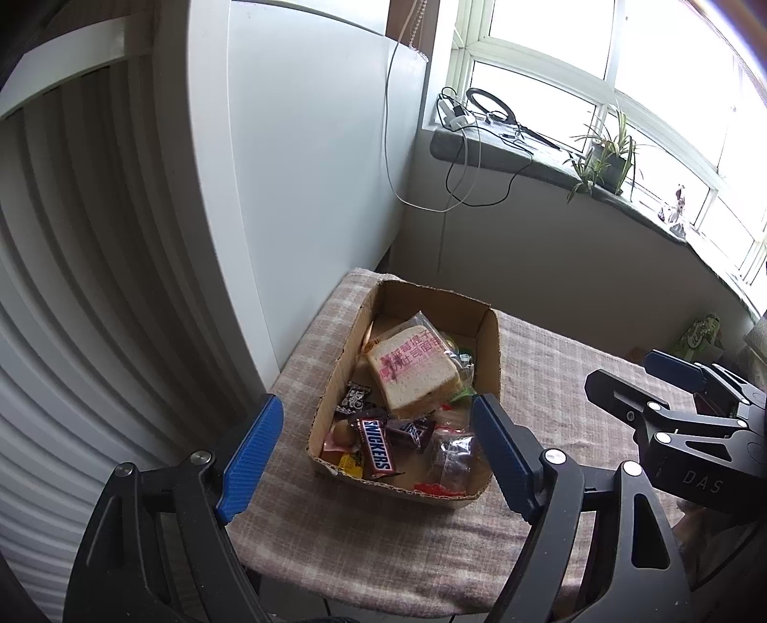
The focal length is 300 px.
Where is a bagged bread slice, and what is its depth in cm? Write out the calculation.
Position in the image: (416, 377)
Endpoints: (381, 389), (446, 354)
Size in the image = √((446 − 381)² + (389 − 354)²) = 74 px
True size ≈ 7.7 cm
Depth = focal length × true size / size in the image = 300 × 7.7 / 74 = 31.2 cm
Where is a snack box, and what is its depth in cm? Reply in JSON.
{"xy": [470, 321], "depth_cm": 40.5}
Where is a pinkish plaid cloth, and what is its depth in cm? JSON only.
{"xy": [360, 548], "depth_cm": 21.8}
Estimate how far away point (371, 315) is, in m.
0.408
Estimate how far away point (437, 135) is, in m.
0.633
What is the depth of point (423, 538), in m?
0.228
